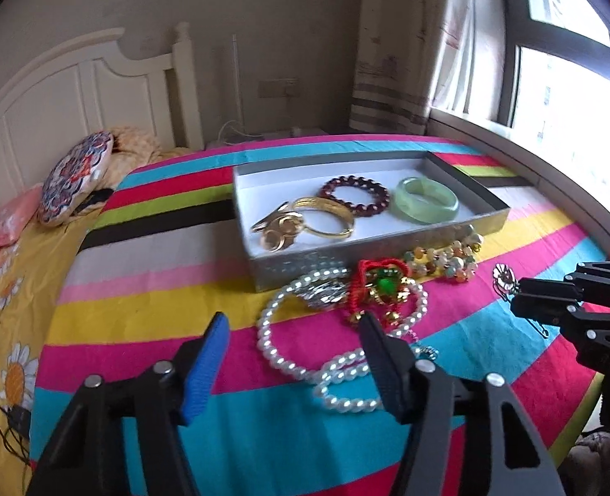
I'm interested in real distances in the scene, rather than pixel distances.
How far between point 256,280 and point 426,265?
0.135m

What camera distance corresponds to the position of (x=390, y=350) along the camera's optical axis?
0.083 meters

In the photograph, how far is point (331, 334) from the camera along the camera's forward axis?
15.6 cm

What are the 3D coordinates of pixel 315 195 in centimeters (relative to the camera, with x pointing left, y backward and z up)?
(-1.2, -28.4, 5.9)

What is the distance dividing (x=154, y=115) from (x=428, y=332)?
114.0cm

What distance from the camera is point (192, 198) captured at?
29.6 centimetres

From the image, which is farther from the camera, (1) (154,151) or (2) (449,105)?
(1) (154,151)

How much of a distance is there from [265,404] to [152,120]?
111.9 cm

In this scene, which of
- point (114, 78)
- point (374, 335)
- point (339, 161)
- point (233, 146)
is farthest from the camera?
point (114, 78)

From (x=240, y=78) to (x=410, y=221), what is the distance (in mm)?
992

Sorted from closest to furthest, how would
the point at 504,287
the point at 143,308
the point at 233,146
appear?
1. the point at 504,287
2. the point at 143,308
3. the point at 233,146

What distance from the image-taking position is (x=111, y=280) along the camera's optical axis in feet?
0.613

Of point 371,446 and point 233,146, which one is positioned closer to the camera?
point 371,446

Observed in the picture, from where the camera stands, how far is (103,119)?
2.388ft

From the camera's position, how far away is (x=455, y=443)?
0.093m

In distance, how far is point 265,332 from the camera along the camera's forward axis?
0.497 feet

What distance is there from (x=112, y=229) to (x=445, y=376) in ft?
1.120

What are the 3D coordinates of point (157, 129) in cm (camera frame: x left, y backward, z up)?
(61.1, -86.3, 50.0)

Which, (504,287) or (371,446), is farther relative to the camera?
(504,287)

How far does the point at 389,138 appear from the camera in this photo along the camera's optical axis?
499 mm

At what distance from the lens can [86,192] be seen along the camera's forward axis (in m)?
0.530

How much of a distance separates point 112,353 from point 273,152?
1.231ft

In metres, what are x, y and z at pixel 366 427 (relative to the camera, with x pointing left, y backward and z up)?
(-0.034, -0.110, -0.095)
